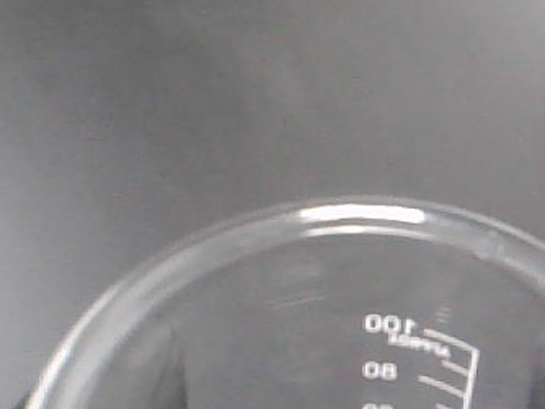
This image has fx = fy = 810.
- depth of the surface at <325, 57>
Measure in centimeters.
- 44.7 centimeters.
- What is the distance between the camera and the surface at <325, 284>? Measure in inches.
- 4.1 inches.
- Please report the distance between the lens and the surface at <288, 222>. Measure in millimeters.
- 100 millimeters.
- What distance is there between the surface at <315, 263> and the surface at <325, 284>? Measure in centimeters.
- 0.4 centimeters.
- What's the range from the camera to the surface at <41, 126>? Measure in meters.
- 0.395 meters.
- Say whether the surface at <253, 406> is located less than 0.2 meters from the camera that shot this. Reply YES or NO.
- YES.
